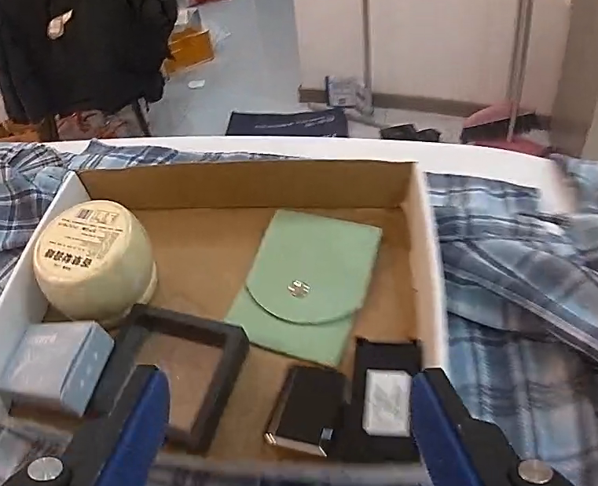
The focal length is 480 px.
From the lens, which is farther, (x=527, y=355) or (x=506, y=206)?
(x=506, y=206)

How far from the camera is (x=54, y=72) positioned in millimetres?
1326

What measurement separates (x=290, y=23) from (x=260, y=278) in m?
2.51

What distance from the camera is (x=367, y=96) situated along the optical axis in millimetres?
1687

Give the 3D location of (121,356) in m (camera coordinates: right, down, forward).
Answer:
(-0.096, 0.062, 0.245)

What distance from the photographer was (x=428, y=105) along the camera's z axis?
1691mm

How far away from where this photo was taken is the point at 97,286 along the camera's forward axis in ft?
0.81

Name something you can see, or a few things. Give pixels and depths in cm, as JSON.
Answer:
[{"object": "cream round tin", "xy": [95, 261], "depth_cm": 24.9}, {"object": "pale blue carton", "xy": [56, 367], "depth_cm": 21.7}, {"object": "glossy black case", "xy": [307, 410], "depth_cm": 20.3}, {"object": "mint-green pouch", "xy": [311, 276], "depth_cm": 28.1}, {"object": "brown cardboard box", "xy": [433, 268], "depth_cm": 23.3}, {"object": "blue-and-white plaid shirt", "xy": [586, 323], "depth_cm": 21.3}]

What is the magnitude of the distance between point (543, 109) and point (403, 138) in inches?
21.19

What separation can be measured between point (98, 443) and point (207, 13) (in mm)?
3108

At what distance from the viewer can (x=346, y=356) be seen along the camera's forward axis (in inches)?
9.90

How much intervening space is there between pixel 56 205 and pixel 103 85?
1253 millimetres

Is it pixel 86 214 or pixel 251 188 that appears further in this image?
pixel 251 188

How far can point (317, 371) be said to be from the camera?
0.22m

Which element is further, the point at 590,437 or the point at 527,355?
the point at 527,355

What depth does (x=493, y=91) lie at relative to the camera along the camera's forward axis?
1559mm

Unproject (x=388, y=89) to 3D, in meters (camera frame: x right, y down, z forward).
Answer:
(0.331, -0.564, 1.700)

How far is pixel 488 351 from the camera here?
9.76 inches
